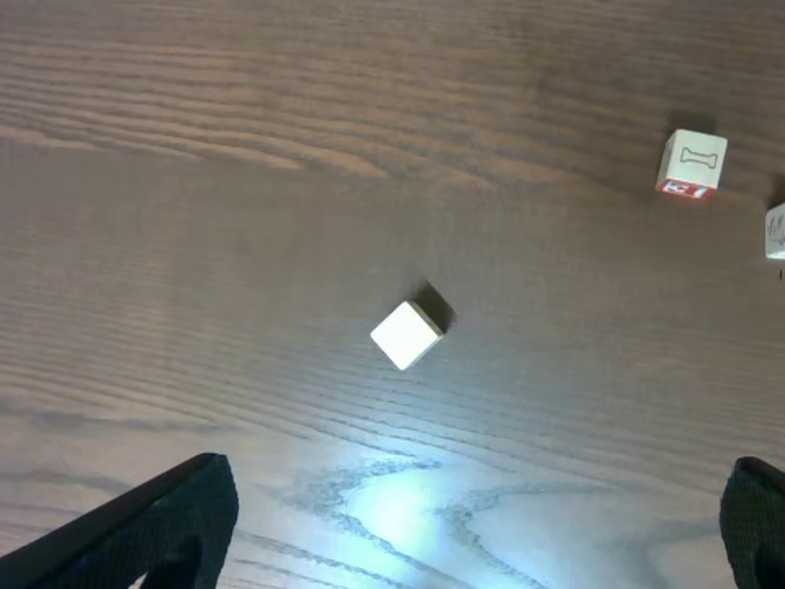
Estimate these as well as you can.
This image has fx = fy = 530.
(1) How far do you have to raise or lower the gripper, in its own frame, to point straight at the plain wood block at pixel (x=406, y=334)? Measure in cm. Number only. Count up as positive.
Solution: -8.9
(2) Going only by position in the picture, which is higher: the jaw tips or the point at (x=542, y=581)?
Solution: The jaw tips.
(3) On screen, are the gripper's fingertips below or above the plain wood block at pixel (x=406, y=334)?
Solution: Below.
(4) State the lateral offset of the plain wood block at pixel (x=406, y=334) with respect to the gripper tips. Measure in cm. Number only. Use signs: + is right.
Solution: -4.0
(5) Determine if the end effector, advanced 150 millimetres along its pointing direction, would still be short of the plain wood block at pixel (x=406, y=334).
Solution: Yes.
